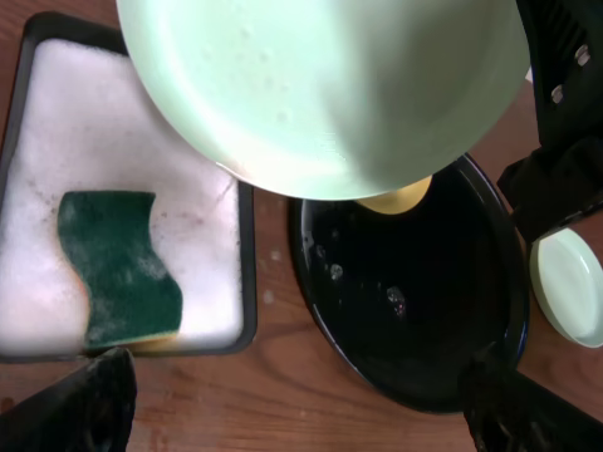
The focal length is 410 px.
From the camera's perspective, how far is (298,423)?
0.360 meters

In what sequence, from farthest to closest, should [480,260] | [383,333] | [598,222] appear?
1. [598,222]
2. [480,260]
3. [383,333]

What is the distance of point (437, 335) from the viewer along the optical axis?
46.3cm

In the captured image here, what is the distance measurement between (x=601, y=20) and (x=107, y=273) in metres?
0.299

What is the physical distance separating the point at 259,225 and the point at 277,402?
0.162m

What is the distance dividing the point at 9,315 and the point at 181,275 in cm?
11.7

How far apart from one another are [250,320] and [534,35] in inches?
11.02

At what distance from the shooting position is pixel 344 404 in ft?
1.274

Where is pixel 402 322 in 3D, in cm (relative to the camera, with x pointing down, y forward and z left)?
(10.5, 44.4, -11.0)

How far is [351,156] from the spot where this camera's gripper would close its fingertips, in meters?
0.146

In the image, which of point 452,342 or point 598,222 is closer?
point 452,342

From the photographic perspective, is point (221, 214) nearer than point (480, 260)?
Yes

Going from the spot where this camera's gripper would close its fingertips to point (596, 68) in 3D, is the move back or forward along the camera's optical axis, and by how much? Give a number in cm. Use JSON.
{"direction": "forward", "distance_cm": 2.3}

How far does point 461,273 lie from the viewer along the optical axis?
0.515 m

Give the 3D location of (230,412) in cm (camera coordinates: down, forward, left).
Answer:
(15.4, 33.5, 5.9)

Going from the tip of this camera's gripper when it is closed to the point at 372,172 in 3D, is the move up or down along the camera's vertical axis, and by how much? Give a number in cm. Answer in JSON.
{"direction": "up", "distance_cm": 6.3}

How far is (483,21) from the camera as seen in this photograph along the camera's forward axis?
18.0 cm

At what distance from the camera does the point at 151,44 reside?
19.1 centimetres

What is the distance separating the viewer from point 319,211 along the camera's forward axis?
1.419 feet

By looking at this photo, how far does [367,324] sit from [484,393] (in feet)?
1.124

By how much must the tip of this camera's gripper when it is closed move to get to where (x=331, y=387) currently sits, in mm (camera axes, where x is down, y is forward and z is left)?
(119, 291, -29)

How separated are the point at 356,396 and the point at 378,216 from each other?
19.6cm

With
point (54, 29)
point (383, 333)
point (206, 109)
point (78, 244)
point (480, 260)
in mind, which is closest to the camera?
point (206, 109)

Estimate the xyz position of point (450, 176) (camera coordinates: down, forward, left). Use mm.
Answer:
(-68, 559, -204)

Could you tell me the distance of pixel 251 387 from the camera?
35.0cm

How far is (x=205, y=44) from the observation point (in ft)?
0.642

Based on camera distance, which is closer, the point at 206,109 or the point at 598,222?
the point at 206,109
